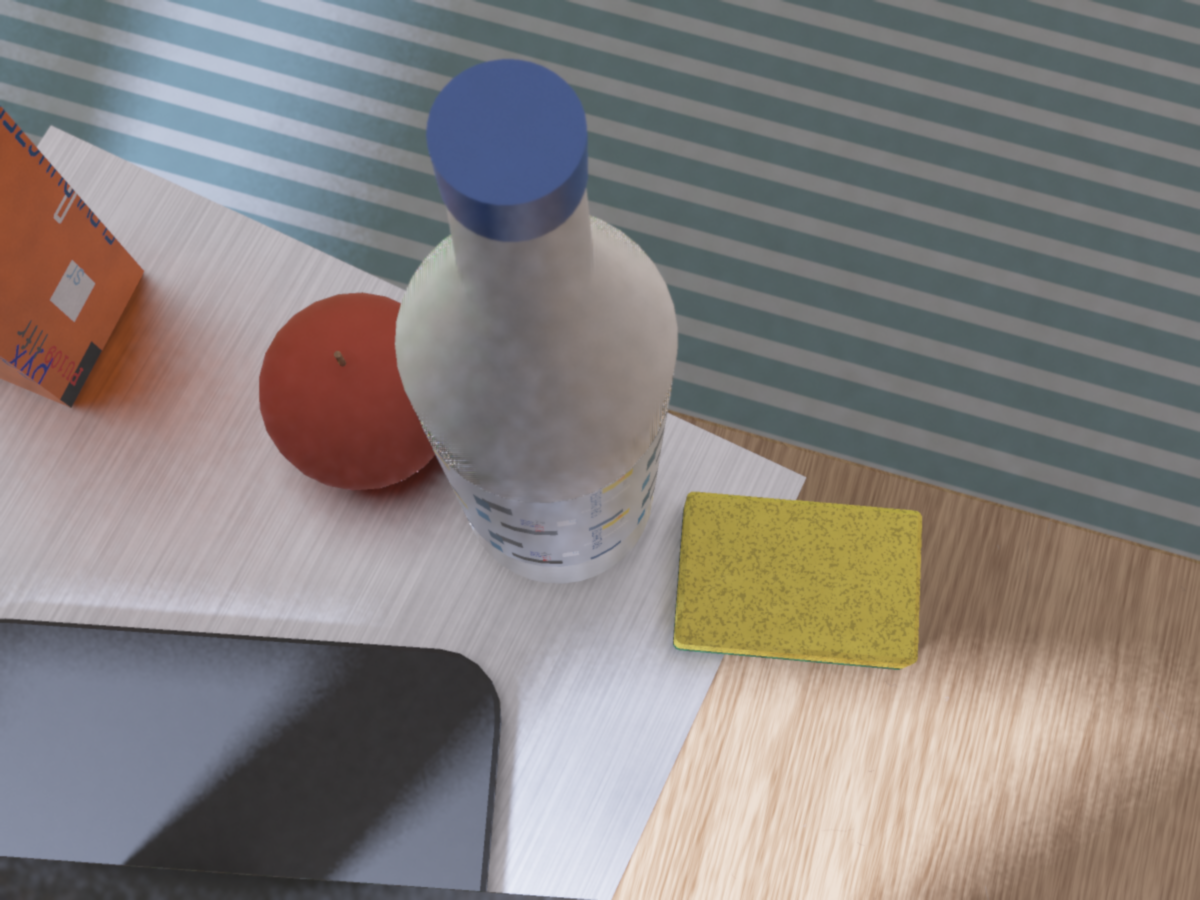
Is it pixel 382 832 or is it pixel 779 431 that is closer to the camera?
pixel 382 832

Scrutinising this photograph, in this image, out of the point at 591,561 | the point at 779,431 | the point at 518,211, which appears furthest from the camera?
the point at 779,431

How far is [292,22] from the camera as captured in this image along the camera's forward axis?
1620mm

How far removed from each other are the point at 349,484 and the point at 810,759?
20.4 cm

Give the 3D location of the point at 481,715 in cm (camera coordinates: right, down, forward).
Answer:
(-4.5, 10.0, 51.1)

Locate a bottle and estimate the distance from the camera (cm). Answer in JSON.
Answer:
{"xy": [535, 333], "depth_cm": 31.1}

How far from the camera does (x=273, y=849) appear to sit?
499 millimetres

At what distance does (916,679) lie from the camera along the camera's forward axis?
524 mm

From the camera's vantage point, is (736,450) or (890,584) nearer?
(890,584)

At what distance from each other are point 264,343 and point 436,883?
227mm

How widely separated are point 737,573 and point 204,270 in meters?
0.256

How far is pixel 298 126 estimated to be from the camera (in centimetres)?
158.5

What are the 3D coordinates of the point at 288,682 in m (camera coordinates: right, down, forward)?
(-0.119, 0.089, 0.514)

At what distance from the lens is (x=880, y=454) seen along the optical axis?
1.484 metres

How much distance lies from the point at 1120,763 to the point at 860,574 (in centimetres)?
12.5

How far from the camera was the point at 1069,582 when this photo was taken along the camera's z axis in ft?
1.751

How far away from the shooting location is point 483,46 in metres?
1.611

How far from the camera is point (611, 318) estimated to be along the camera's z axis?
0.324 meters
